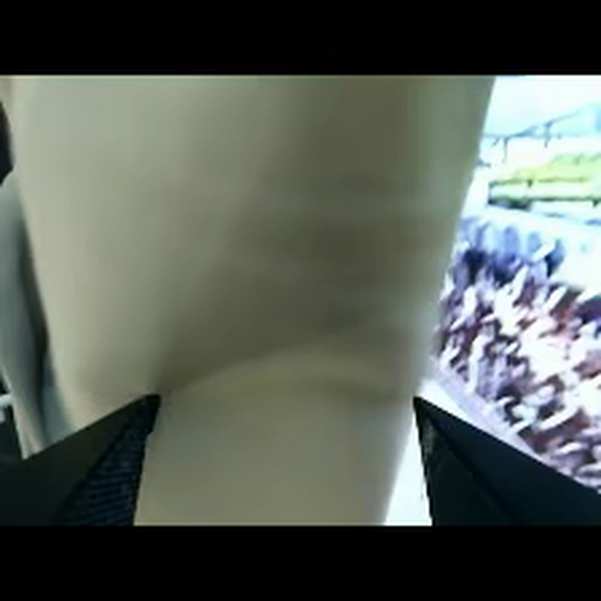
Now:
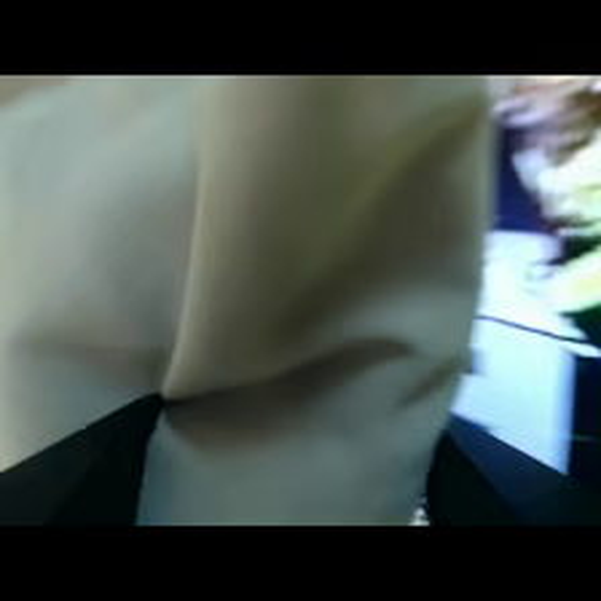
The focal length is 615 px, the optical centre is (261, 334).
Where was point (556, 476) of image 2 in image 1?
on the gripper
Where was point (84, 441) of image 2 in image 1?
on the gripper
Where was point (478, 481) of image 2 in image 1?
on the gripper
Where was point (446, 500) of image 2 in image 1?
on the gripper
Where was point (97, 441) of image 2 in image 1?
on the gripper
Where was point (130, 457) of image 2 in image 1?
on the gripper
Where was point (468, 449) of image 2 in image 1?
on the gripper
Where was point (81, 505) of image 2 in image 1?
on the gripper
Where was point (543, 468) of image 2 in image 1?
on the gripper
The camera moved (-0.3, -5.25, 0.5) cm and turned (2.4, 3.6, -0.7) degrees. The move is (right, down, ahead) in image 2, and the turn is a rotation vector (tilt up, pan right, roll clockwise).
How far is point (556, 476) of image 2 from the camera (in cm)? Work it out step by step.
Same point in image 1: it moves with the camera, so can't triangulate
Estimated depth ≈ 11.8 cm
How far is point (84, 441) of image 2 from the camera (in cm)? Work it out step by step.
Same point in image 1: it moves with the camera, so can't triangulate
Estimated depth ≈ 13.4 cm
